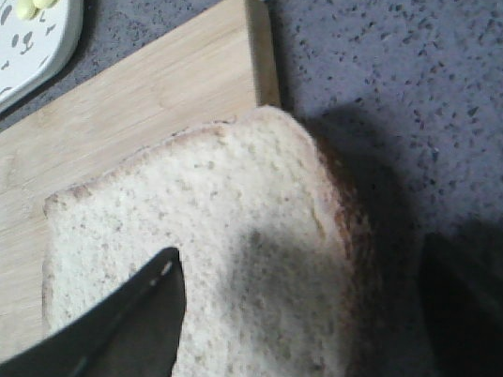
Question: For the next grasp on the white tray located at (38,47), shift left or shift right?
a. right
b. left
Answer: b.

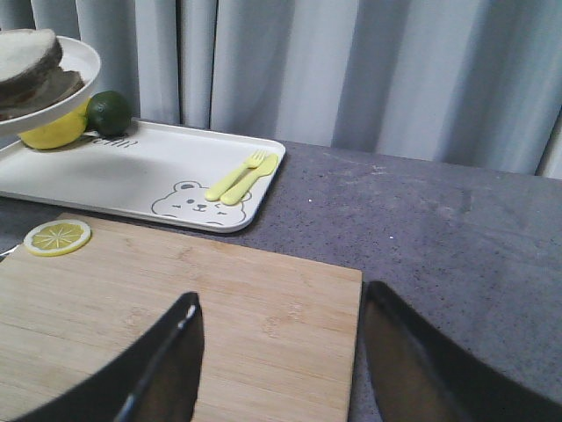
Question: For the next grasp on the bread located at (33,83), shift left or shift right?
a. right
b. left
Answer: b.

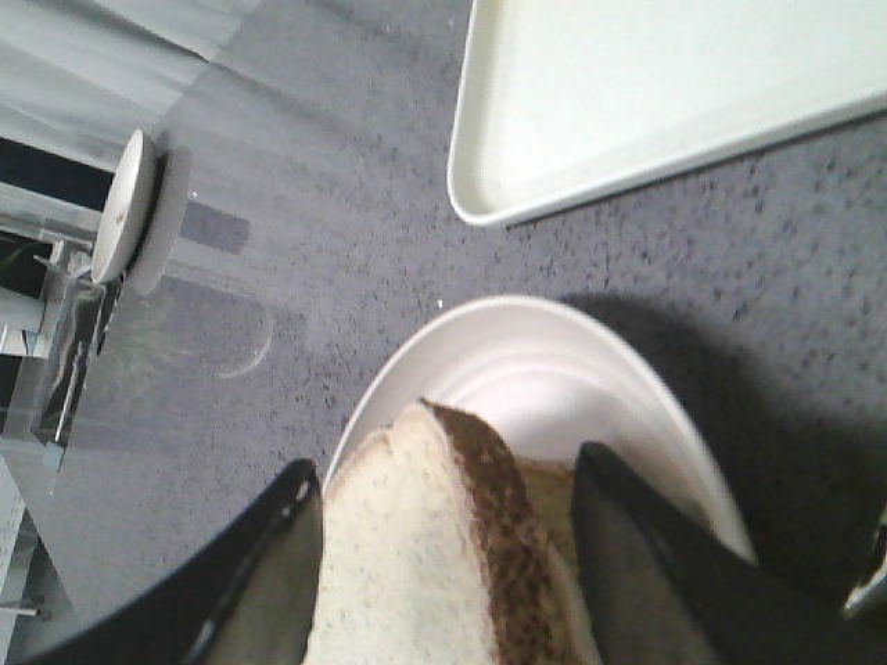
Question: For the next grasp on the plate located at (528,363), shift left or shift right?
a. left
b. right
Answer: b.

